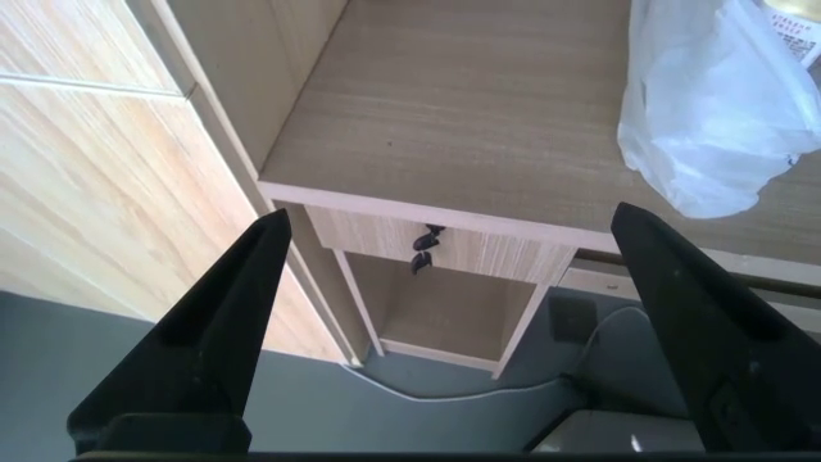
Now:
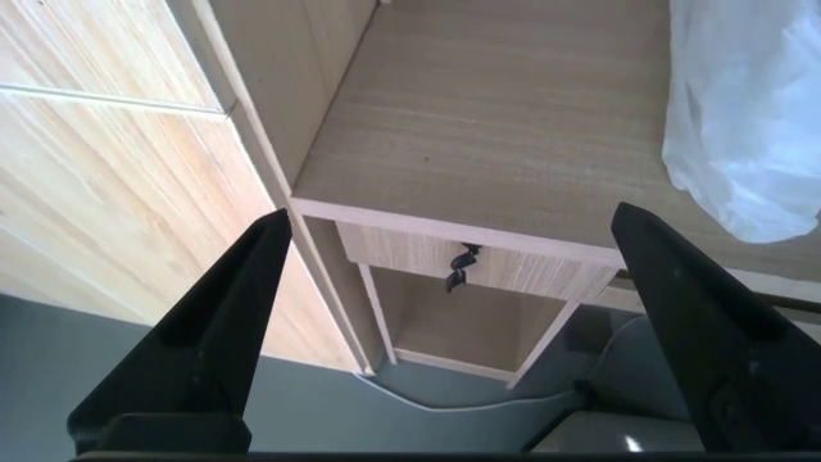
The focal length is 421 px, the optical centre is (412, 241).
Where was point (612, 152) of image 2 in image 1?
[570, 135]
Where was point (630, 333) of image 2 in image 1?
[617, 323]
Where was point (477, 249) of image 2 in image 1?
[439, 230]
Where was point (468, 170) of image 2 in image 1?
[430, 153]
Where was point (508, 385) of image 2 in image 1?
[493, 375]
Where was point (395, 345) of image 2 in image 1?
[381, 336]
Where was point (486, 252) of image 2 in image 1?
[450, 233]
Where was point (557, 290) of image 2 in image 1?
[523, 272]
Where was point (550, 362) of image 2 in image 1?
[536, 353]
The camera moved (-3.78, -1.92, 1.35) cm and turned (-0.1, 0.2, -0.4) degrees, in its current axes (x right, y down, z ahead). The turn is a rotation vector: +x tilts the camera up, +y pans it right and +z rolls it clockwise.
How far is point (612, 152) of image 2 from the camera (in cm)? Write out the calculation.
Match in image 1: (570, 135)
Lens distortion: small
Corrected for the turn = (570, 135) rotated by (0.1, -0.2, 0.4) degrees = (569, 135)
Disparity in x = 569 - 612 = -43 px
Pixels from centre = 569 - 412 = 157 px
Depth = (focal length * move right - pixels from centre * move ahead) / disparity = (421 * (-3.78) - 157 * 1.35) / (-43) = (-1591.38 - 211.95) / (-43) = -1803.33 / (-43) = 41.9 cm
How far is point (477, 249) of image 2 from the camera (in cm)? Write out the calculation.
Match in image 1: (439, 230)
Lens distortion: small
Corrected for the turn = (439, 230) rotated by (0.1, -0.2, 0.4) degrees = (438, 229)
Disparity in x = 438 - 477 = -39 px
Pixels from centre = 438 - 412 = 26 px
Depth = (focal length * move right - pixels from centre * move ahead) / disparity = (421 * (-3.78) - 26 * 1.35) / (-39) = (-1591.38 - 35.1) / (-39) = -1626.48 / (-39) = 41.7 cm
